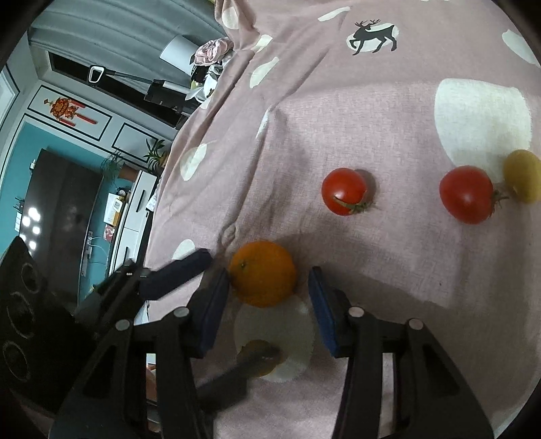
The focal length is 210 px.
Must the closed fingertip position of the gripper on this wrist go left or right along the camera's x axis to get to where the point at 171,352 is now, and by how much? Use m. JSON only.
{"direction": "left", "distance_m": 0.034}

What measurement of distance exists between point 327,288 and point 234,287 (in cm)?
5.5

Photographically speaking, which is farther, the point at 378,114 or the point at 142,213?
the point at 142,213

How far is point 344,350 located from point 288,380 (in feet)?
0.24

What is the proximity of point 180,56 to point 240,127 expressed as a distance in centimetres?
93.4

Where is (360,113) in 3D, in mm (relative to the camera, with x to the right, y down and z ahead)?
(58, -69, 113)

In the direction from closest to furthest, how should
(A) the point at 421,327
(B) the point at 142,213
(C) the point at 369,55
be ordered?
(A) the point at 421,327
(C) the point at 369,55
(B) the point at 142,213

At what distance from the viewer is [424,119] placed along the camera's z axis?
0.275ft

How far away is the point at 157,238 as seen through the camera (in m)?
0.34

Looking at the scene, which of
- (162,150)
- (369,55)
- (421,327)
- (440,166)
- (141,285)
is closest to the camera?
(421,327)

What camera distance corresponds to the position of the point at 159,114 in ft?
6.40

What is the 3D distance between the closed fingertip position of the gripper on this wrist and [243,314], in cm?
4.8

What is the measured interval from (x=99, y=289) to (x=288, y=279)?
140 millimetres

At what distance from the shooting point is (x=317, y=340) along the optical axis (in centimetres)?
10.7

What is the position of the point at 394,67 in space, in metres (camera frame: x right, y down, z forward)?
(0.104, -0.130, 0.117)

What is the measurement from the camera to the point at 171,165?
38.0 cm

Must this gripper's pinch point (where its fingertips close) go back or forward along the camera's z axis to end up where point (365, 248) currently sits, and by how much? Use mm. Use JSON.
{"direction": "back", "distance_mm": 20}

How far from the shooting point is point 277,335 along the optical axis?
125 millimetres

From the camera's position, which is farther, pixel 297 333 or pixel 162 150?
pixel 162 150

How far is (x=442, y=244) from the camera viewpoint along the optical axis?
78 mm

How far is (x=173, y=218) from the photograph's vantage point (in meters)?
0.30

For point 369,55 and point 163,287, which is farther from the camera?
point 369,55

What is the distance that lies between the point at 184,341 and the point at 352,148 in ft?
0.47

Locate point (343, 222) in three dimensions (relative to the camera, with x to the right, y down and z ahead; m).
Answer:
(0.045, 0.001, 0.123)

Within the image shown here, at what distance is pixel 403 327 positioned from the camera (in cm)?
6.8

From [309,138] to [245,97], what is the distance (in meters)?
0.20

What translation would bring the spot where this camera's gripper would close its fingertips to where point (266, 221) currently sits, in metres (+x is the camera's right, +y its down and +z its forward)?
(-0.005, -0.036, 0.029)
